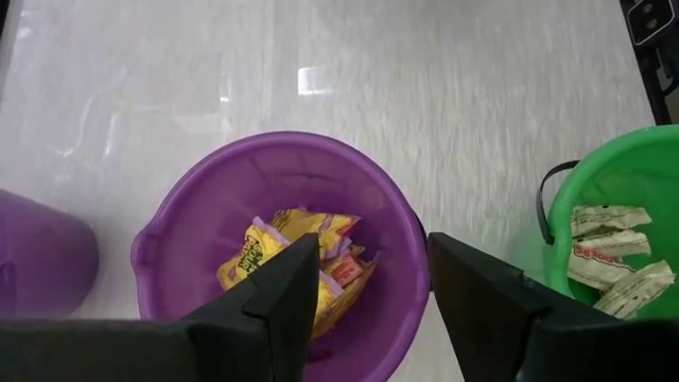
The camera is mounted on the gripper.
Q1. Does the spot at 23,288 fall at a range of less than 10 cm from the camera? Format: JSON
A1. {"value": false}

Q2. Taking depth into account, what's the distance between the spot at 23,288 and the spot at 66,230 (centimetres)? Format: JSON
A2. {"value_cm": 7.2}

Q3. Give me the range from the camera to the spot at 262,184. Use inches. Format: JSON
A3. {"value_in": 9.8}

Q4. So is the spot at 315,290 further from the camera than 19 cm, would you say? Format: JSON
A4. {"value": false}

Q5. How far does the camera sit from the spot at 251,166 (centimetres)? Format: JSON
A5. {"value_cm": 22.8}

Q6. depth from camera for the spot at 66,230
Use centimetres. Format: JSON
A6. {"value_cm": 30.3}

